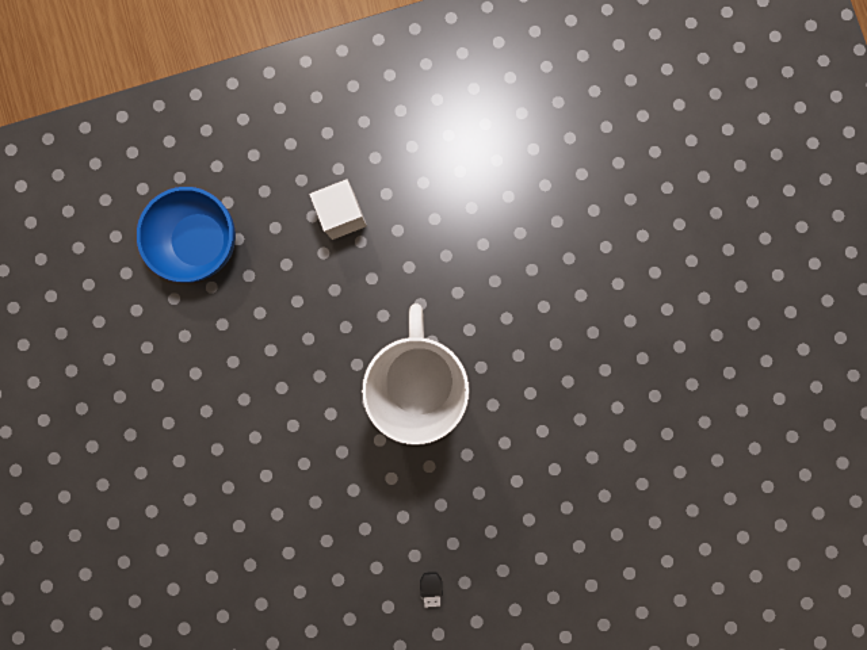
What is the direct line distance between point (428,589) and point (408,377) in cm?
18.7
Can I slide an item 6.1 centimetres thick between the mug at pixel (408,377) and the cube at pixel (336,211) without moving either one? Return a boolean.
true
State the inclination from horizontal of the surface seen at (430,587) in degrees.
2
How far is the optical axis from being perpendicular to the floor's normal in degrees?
87
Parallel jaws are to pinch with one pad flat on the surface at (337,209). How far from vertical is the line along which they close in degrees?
0
